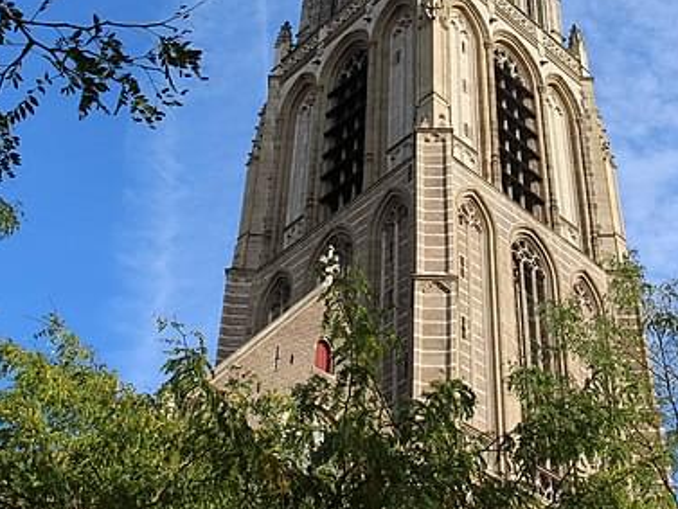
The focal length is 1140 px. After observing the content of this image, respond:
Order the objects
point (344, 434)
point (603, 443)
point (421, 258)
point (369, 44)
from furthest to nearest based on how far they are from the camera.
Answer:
point (369, 44) > point (421, 258) > point (603, 443) > point (344, 434)

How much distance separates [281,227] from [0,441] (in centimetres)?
2637

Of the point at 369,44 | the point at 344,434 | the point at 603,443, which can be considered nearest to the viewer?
the point at 344,434

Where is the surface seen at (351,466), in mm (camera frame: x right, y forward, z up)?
(103, 8712, -1586)

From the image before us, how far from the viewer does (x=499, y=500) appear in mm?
9031

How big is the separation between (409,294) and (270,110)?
52.5ft

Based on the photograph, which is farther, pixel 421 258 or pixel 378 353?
pixel 421 258

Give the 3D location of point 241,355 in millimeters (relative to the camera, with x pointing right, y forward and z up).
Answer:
(-2455, 29737, -2556)

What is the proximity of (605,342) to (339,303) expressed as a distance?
5110 millimetres

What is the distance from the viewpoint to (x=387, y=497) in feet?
27.9

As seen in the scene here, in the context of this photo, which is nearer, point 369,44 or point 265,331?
point 265,331

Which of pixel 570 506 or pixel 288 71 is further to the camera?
pixel 288 71

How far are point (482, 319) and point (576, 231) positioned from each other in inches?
324

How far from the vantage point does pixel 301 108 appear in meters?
40.3

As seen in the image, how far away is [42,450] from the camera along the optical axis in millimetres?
9849

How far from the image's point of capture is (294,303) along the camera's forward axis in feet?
106

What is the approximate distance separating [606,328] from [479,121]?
65.4 feet

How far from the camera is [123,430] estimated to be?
10.8 m

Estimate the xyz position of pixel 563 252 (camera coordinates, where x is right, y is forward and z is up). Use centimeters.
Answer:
(641, 3230, 5)

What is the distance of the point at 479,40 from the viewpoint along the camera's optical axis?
36984 mm

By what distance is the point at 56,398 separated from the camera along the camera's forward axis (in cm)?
1133

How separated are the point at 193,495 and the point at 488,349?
1770 centimetres

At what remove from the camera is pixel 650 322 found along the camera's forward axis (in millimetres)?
14351
